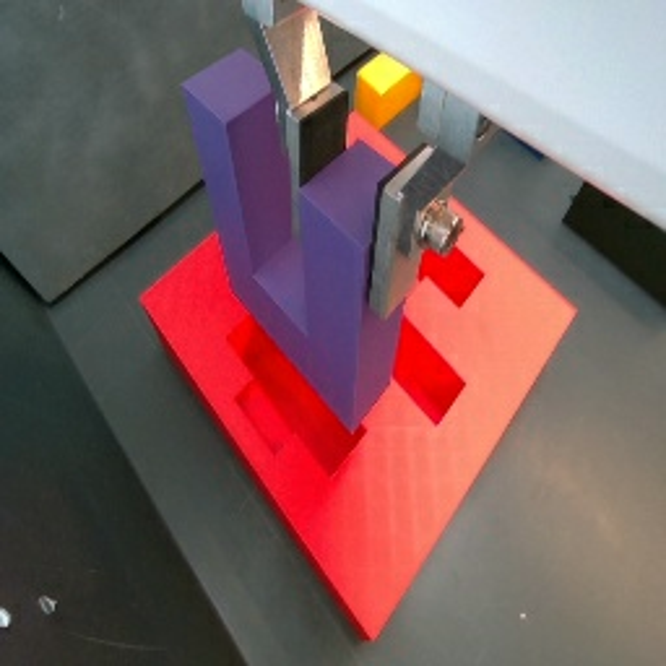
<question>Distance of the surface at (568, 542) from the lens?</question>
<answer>11.4 in.</answer>
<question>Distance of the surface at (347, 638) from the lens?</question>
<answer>10.3 in.</answer>
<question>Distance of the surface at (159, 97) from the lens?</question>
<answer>14.9 in.</answer>
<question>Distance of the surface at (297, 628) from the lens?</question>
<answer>10.4 in.</answer>
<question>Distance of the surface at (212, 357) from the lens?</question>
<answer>11.0 in.</answer>
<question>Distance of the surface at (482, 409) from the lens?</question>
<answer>10.6 in.</answer>
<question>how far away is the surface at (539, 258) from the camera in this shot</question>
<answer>15.3 in.</answer>
